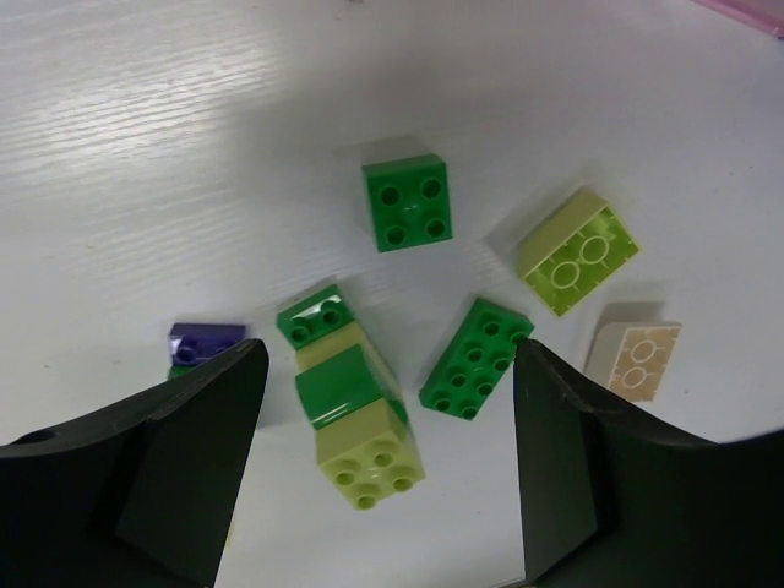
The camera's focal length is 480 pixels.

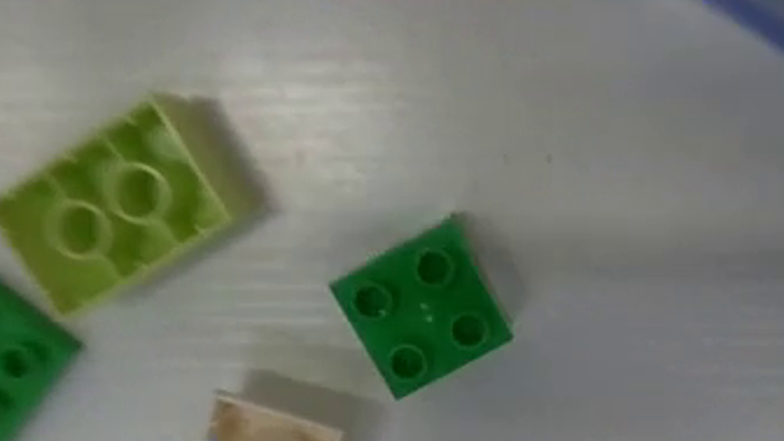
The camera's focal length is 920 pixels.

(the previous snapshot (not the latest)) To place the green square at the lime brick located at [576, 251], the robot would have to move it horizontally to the right in the image.
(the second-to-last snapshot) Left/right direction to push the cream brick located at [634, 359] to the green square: left.
